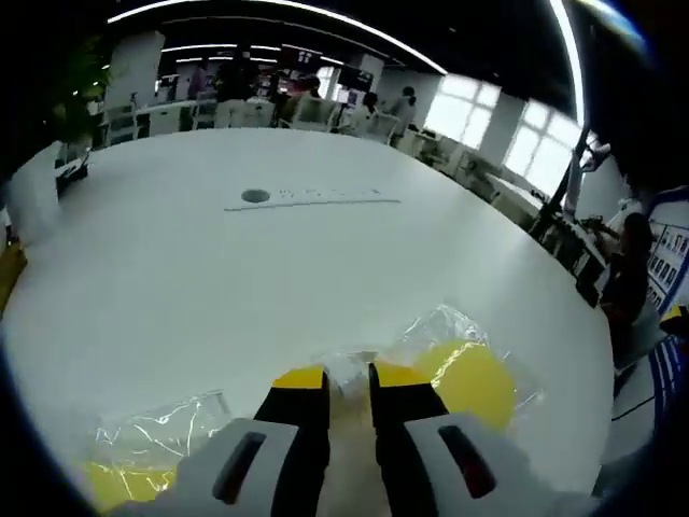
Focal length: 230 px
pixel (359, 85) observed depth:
279.8 centimetres
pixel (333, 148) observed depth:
62.7 centimetres
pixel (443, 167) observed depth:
439.2 centimetres
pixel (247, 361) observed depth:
12.7 centimetres
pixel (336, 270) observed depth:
21.8 centimetres
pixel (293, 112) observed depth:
211.6 centimetres
